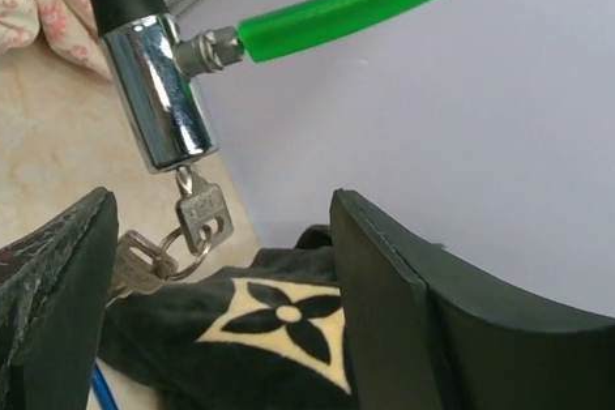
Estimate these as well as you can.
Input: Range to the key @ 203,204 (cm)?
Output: 14.4
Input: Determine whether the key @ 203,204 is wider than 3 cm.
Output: No
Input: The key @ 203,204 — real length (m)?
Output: 0.022
